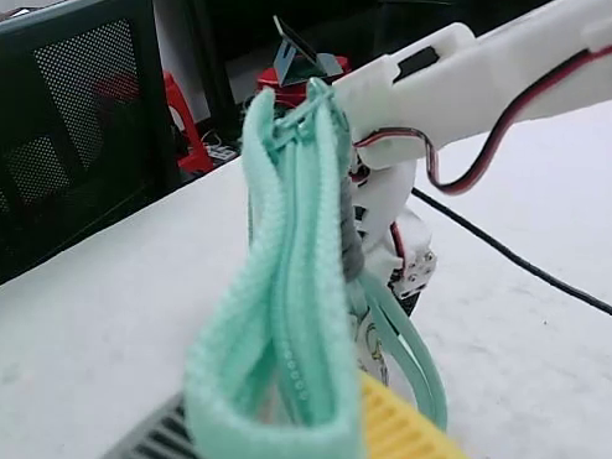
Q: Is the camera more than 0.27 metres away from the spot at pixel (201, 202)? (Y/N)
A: Y
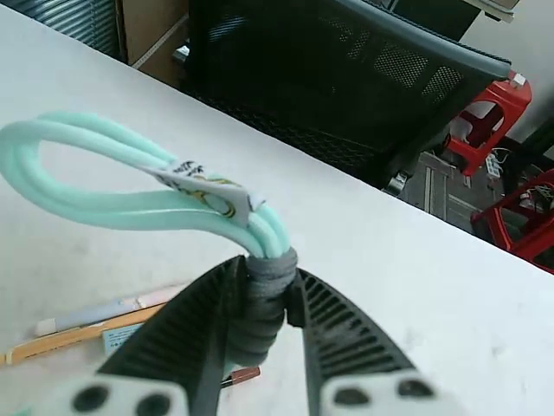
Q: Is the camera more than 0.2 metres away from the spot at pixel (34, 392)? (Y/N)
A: Y
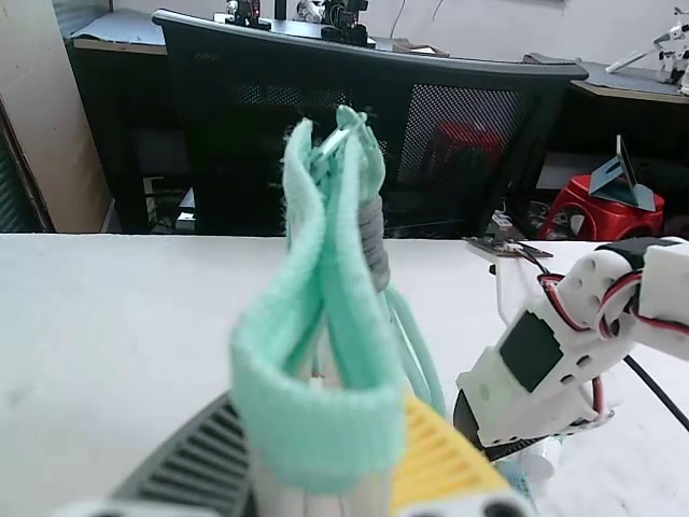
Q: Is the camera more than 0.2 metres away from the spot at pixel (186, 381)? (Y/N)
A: Y
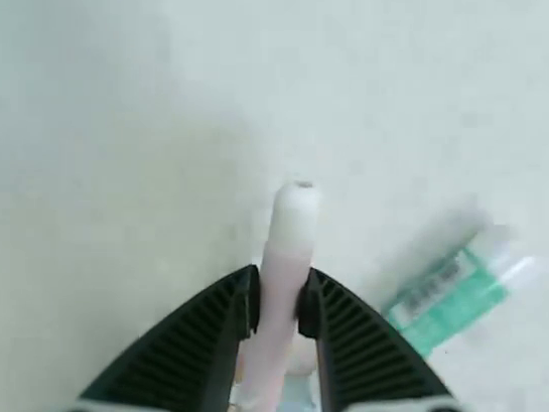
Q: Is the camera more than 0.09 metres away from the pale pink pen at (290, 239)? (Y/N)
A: Y
